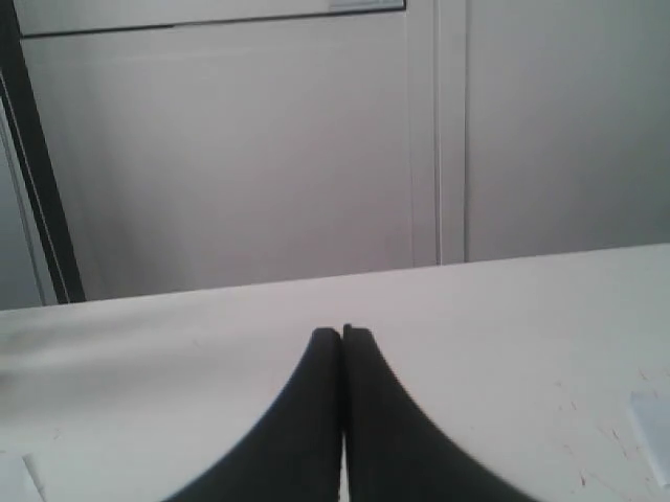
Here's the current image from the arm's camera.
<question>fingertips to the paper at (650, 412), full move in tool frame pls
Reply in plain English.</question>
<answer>In gripper coordinates, the offset from the fingertips to the paper at (650, 412) is 260 mm right, 222 mm down and 248 mm forward.</answer>
